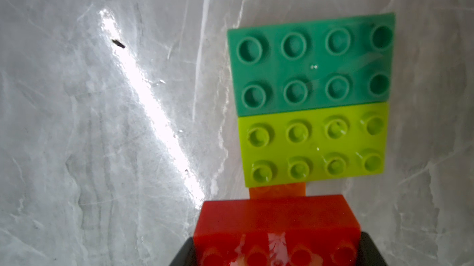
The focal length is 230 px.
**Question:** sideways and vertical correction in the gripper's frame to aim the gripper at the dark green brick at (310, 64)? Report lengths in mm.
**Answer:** 19 millimetres to the right and 67 millimetres up

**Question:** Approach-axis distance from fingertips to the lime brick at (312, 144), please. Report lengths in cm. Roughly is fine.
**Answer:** 2 centimetres

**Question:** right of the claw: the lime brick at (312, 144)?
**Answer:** yes

